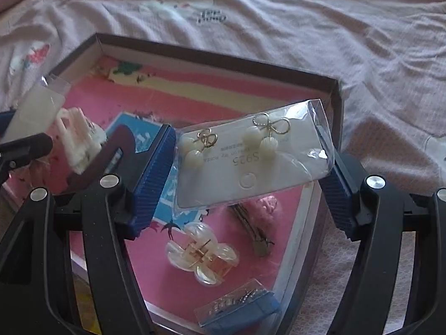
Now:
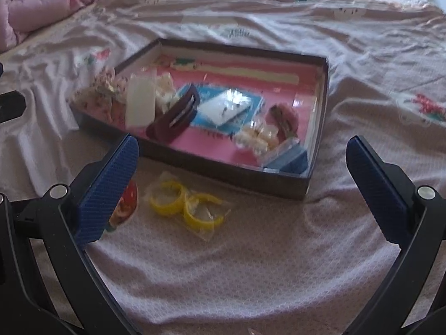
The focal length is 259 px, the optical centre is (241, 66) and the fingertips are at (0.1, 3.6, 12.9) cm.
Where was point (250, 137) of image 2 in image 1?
[188, 260]
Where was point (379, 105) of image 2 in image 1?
[414, 178]
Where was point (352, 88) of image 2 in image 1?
[376, 139]
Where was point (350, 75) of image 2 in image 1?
[374, 113]
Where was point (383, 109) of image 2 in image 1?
[419, 185]
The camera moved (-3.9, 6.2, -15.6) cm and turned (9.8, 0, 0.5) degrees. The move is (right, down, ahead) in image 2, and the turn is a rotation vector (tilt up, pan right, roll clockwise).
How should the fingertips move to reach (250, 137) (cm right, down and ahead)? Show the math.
Same point in image 1: (188, 260)
Lens distortion: too large to triangulate
Depth by eye ≈ 25.2 cm
Right of the camera ≈ 0.9 cm
Down from the camera ≈ 7.1 cm
Offset = (right, down, depth) - fingertips = (0.9, 7.1, 25.2) - (0.1, 3.6, 12.9) = (0.8, 3.5, 12.3) cm
Between the fingers? no
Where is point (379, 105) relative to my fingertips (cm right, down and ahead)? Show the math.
Same point in image 1: (414, 178)
Lens distortion: too large to triangulate
Depth by eye ≈ 29.7 cm
Right of the camera ≈ 17.7 cm
Down from the camera ≈ 5.1 cm
Offset = (right, down, depth) - fingertips = (17.7, 5.1, 29.7) - (0.1, 3.6, 12.9) = (17.6, 1.5, 16.8) cm
Between the fingers? no
